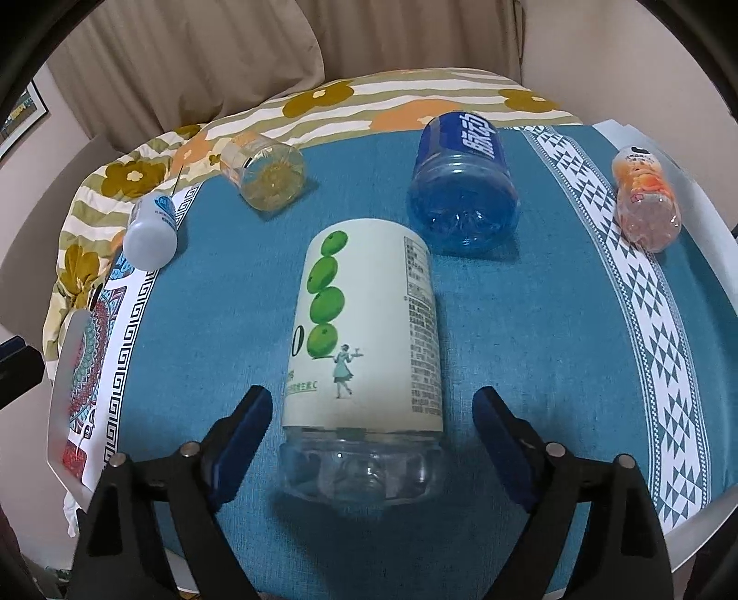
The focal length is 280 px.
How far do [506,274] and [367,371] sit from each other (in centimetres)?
12.0

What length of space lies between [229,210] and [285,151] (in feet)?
0.315

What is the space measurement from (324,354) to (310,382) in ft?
0.034

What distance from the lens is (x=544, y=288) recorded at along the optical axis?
15.0cm

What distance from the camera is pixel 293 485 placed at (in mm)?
77

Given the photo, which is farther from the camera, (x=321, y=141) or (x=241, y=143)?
(x=321, y=141)

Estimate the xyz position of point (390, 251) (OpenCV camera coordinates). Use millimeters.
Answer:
(8, -24, 107)

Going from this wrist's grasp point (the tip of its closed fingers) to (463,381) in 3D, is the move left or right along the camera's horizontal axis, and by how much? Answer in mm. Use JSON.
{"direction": "right", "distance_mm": 46}

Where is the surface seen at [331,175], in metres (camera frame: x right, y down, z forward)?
(-0.035, -0.128, 0.238)

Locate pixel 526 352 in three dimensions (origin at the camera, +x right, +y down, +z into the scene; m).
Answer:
(0.085, 0.021, 0.136)

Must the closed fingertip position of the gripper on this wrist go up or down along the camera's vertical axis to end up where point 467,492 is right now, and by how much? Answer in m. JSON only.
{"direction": "down", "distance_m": 0.048}

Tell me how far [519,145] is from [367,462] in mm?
301

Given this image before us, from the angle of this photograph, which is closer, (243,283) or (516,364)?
(516,364)

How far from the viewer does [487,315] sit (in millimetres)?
150

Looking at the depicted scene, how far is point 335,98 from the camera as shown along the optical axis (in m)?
0.728

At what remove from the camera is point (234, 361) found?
16.8cm

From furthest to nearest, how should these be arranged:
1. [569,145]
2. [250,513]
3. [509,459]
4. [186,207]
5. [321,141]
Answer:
[321,141]
[186,207]
[569,145]
[250,513]
[509,459]

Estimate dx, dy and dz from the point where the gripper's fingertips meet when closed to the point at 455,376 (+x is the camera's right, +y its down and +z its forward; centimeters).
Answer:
(4.3, -0.5, 0.9)

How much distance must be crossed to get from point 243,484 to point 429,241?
18.2cm

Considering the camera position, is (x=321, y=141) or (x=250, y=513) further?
(x=321, y=141)

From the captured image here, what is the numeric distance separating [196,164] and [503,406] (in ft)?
3.667

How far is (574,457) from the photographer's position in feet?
0.195

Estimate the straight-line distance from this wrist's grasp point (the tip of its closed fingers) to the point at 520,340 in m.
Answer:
0.085

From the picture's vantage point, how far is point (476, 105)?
23.73 inches

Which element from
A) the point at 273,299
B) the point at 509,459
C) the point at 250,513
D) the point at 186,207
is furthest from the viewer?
the point at 186,207

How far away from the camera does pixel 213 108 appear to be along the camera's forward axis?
1000 mm

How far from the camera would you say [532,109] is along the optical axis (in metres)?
0.549
